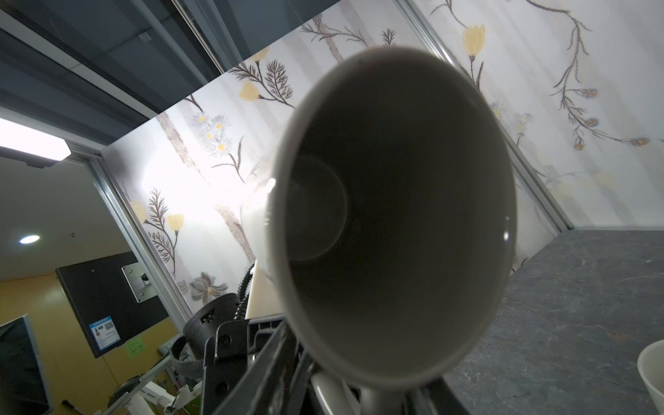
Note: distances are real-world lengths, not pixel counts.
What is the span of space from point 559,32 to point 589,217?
45.7 centimetres

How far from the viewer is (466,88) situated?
6.3cm

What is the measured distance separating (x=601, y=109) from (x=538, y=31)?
20.6 centimetres

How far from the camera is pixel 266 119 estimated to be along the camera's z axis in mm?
713

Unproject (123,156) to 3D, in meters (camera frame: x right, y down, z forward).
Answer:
(-0.630, -0.115, 0.676)

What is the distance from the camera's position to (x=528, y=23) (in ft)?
1.725

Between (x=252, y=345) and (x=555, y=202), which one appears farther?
(x=555, y=202)

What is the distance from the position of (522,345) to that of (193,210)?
0.840 meters

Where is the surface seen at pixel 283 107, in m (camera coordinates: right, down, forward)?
(-0.176, -0.266, 0.718)

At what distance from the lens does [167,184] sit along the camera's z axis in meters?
0.676

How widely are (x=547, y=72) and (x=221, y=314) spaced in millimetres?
778

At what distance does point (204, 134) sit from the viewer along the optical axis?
699mm

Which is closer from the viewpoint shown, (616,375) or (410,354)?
(410,354)

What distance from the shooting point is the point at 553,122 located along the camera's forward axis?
0.591 metres

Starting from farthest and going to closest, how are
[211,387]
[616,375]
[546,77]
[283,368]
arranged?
[546,77]
[616,375]
[211,387]
[283,368]

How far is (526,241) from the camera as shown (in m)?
0.709

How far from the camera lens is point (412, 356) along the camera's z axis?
2.53 inches
